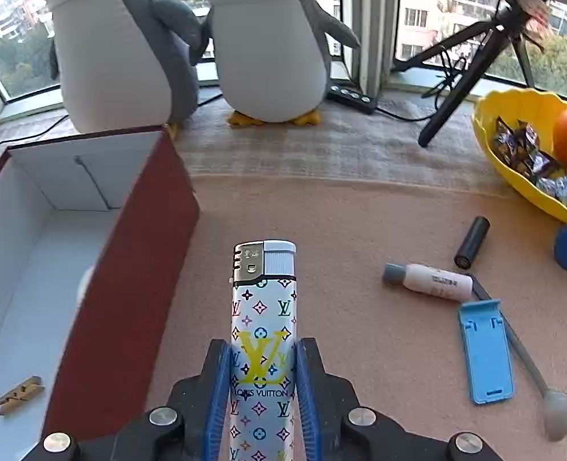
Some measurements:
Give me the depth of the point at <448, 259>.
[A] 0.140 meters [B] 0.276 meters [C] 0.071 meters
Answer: B
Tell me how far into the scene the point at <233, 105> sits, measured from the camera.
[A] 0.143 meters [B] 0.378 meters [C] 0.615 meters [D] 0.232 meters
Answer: B
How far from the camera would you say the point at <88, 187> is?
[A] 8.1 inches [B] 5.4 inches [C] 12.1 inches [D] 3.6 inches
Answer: C
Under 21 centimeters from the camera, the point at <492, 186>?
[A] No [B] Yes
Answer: A
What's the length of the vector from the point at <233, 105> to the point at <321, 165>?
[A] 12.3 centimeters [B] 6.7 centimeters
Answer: A
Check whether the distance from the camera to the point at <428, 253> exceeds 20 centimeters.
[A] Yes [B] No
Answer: A
